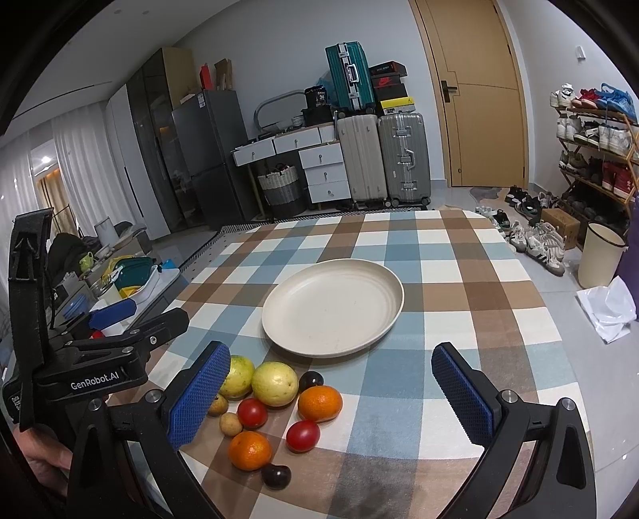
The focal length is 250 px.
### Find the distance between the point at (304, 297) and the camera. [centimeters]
38.7 cm.

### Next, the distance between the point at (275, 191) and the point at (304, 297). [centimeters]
220.6 cm.

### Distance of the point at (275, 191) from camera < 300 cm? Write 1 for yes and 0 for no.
1

